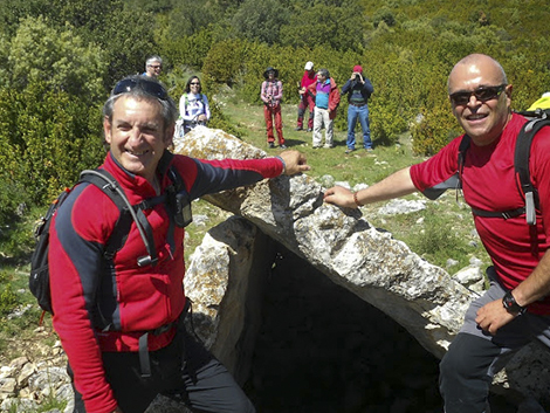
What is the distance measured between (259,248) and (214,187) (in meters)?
2.68

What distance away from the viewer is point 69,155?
10978mm

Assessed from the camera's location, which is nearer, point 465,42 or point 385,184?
point 385,184

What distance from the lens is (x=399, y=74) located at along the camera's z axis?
2117 centimetres

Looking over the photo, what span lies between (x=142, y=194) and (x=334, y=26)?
34048 mm

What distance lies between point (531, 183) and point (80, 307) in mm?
2595

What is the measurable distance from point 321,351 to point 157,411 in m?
3.05

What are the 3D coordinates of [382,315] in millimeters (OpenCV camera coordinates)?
(1571, 1594, 6859)

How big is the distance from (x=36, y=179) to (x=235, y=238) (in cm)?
739

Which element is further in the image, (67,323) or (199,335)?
(199,335)

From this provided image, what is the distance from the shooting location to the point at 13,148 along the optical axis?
11.2 metres

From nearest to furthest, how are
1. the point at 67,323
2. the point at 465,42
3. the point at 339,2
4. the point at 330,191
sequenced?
the point at 67,323 → the point at 330,191 → the point at 465,42 → the point at 339,2

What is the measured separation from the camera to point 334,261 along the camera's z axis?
14.0 feet

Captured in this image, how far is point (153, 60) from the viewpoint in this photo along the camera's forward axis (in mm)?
9642

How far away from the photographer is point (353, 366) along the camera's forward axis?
6.31 m

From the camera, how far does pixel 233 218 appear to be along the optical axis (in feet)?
16.3

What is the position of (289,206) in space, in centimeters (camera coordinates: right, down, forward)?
(13, 0, 421)

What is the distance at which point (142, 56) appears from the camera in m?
32.6

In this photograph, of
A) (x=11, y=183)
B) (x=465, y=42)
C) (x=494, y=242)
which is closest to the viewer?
(x=494, y=242)

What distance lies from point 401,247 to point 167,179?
91.0 inches

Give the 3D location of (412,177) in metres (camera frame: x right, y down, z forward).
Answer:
(1.10, -0.23, 3.77)

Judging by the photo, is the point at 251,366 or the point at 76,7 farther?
the point at 76,7

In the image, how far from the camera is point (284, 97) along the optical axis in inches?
898
